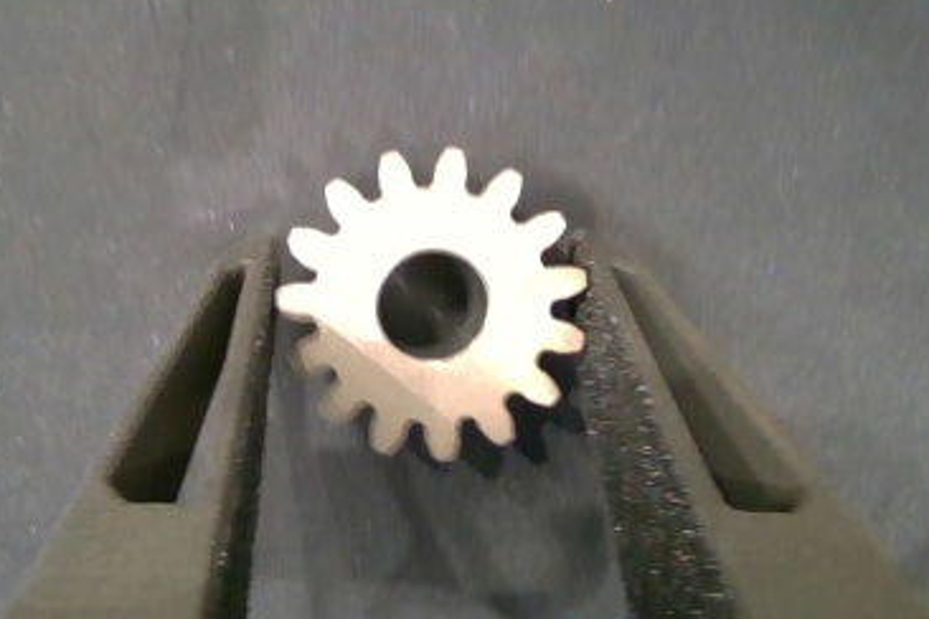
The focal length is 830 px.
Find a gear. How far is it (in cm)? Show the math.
Location: (465, 257)
Opposite edges: (380, 164), (491, 439)
Apparent span = sqrt((491 - 380)**2 + (439 - 164)**2) = 297 px
Real span ~ 4.0 cm
Distance = focal length * real span / apparent span = 830 * 4.0 / 297 = 11.2 cm
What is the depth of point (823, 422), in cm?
13.8
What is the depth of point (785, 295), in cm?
13.6
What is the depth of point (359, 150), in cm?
13.3
